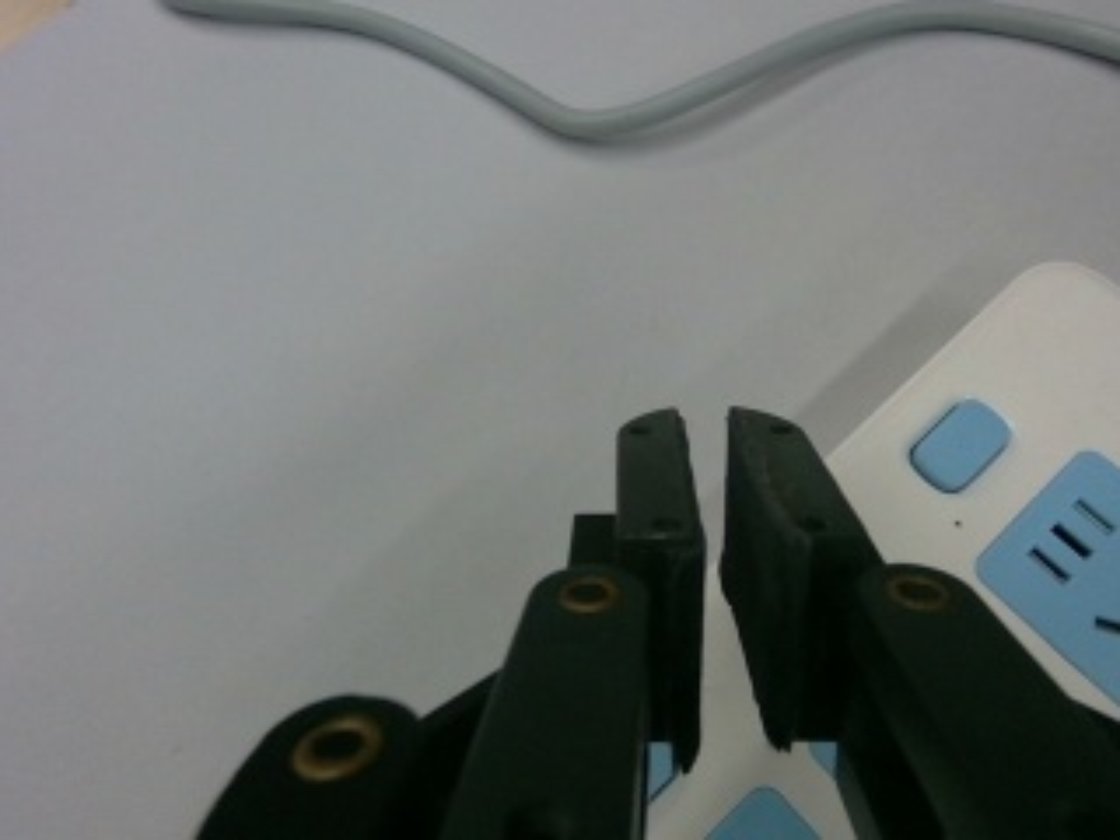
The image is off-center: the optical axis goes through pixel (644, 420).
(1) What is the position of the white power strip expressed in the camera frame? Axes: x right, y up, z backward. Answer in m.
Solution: (0.083, -0.019, -0.135)
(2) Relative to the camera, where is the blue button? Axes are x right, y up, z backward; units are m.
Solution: (0.059, -0.004, -0.142)
